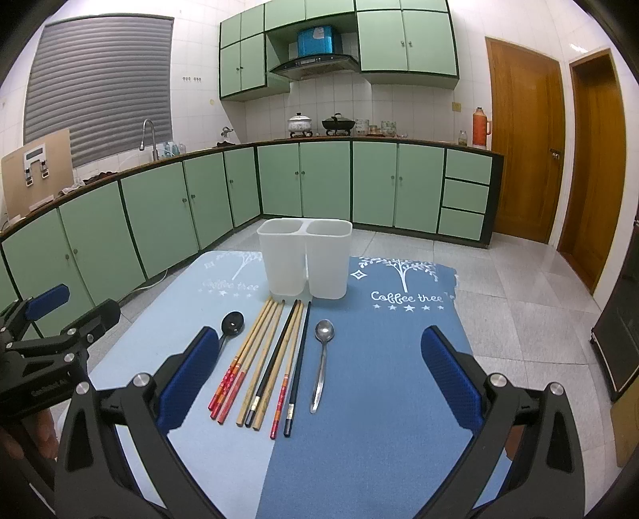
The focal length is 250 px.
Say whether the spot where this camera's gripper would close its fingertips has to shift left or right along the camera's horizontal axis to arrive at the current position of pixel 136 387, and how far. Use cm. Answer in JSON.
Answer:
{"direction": "left", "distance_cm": 6.1}

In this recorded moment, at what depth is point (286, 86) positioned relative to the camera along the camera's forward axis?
6.830 ft

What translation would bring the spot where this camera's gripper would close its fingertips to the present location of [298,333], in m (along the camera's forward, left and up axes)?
(0.222, 0.033, -0.070)

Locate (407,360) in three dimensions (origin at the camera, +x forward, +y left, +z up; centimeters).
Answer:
(29.5, -11.7, -13.3)

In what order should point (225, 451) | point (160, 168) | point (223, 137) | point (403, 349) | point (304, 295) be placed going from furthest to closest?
point (223, 137) → point (160, 168) → point (304, 295) → point (403, 349) → point (225, 451)

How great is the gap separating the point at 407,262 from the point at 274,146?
1908 mm

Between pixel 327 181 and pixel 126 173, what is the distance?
1.534 meters

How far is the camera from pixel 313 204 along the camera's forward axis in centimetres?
213.5

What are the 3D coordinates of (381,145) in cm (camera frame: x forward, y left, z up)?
(165.8, -45.7, 87.5)

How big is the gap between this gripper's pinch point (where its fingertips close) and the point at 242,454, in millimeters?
190

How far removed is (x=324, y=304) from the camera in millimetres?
408

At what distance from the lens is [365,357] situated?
12.00 inches

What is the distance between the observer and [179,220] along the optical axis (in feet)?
4.829

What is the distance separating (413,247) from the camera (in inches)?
68.39

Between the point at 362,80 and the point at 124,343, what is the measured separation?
256.2cm

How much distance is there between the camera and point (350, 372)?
28.5cm

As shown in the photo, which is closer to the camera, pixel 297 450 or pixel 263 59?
pixel 297 450

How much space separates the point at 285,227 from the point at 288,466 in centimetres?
36.6

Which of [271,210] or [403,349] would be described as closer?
[403,349]

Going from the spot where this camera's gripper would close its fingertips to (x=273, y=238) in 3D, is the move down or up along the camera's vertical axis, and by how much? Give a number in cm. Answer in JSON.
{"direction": "up", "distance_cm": 7.2}

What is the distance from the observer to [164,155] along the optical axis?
1.669 meters

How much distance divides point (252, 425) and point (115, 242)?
4.749ft

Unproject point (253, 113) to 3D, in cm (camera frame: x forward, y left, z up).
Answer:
(245.7, 80.4, 175.6)

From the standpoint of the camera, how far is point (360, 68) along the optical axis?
4.846ft

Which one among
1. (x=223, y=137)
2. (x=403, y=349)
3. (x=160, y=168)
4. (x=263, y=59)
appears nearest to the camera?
(x=403, y=349)

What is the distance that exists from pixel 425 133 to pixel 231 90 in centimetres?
199.7

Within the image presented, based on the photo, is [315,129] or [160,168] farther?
[315,129]
